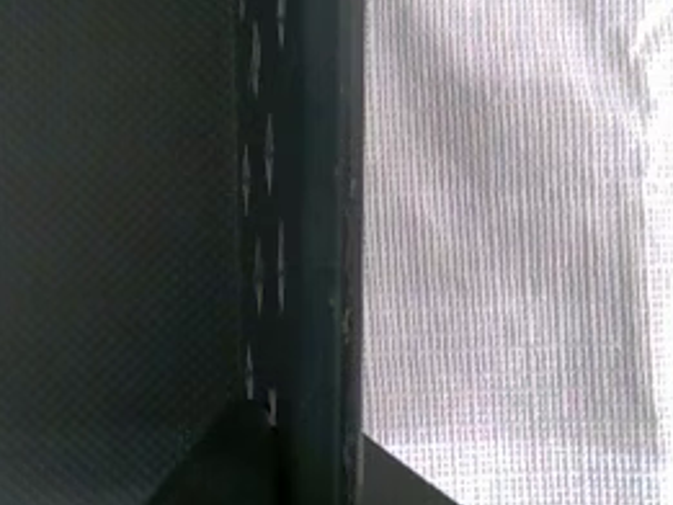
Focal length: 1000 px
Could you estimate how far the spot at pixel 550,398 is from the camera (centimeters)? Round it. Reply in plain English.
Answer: The spot at pixel 550,398 lies at roughly 14 cm from the camera.
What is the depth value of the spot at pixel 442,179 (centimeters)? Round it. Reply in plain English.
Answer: The distance between the lens and the spot at pixel 442,179 is 14 cm.
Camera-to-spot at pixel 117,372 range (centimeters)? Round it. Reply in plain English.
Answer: From where the picture was taken, the spot at pixel 117,372 is about 13 cm away.
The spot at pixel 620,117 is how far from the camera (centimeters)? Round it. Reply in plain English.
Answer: By my estimate, the spot at pixel 620,117 is 14 cm from the camera.
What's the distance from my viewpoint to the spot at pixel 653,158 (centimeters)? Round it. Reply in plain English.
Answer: The spot at pixel 653,158 is at a depth of 14 cm.
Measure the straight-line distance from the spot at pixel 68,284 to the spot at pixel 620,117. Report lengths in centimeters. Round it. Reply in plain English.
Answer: The vector from the spot at pixel 68,284 to the spot at pixel 620,117 has a length of 8 cm.
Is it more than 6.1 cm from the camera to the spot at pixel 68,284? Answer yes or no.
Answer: yes
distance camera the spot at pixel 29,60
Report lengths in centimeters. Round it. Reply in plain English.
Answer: From the viewpoint of this photo, the spot at pixel 29,60 is 13 cm away.
